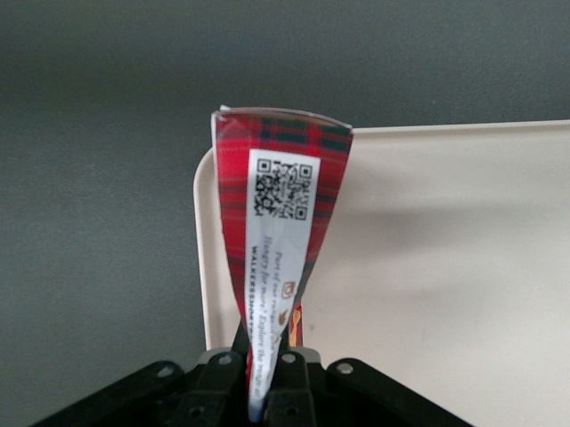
### How far into the scene is the spot at (249, 175), counting from the camera, in centimetres? Tell me briefly.
Its depth is about 8.7 cm.

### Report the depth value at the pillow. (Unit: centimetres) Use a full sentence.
This image doesn't seem to have a pillow in it.

### Measure how far the spot at (165, 259) and the cookie box at (279, 236) are from each other. (Unit: centimetres) Tell me briefly.
I'd say 15.0 cm.

### depth from camera for the spot at (527, 213)
(Unit: centimetres) Tell me briefly.
Roughly 24.0 cm from the viewpoint.

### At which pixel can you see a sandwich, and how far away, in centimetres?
I can't spot any sandwich.

